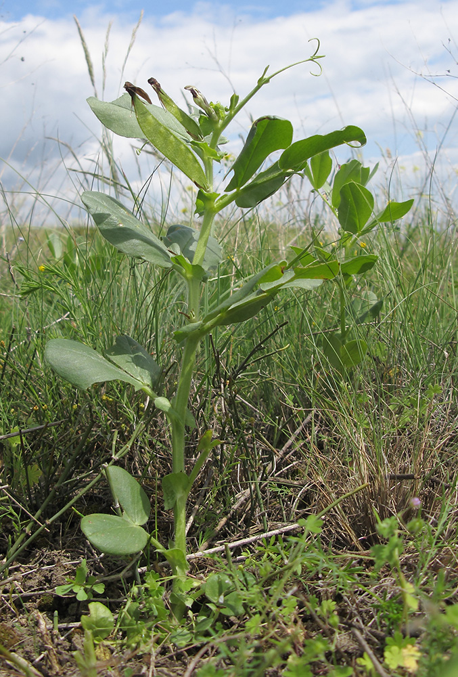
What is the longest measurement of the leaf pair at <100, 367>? Roughly 6.7cm.
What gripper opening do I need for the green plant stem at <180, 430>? It measures about 0.7cm.
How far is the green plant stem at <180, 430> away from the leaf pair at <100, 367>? It comes to 6.0cm.
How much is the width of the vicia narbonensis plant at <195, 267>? Best guess: 15.7cm.
